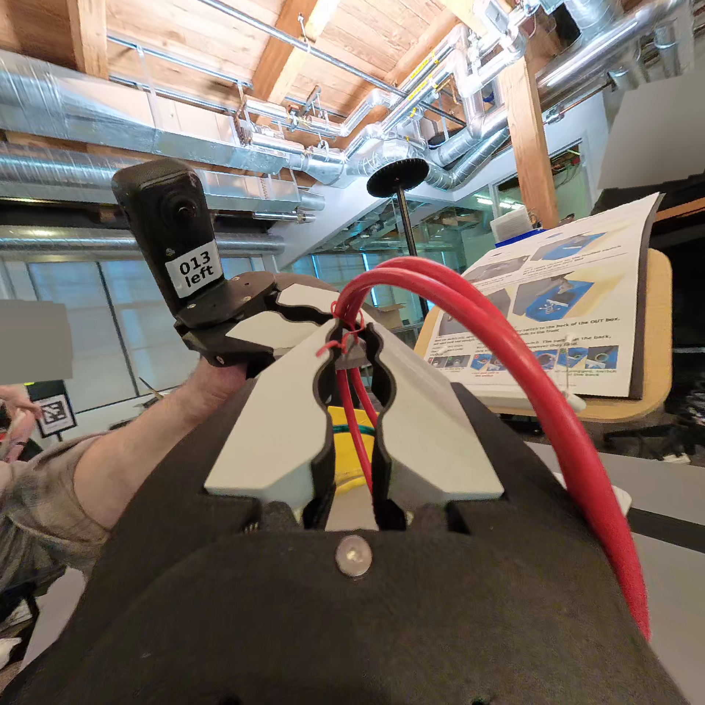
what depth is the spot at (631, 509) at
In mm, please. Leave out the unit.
371
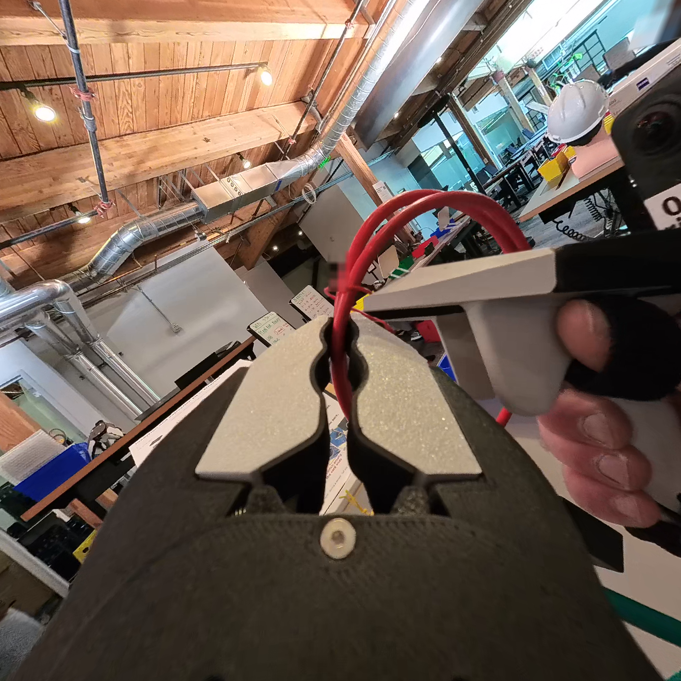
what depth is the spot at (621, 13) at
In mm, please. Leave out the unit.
4293
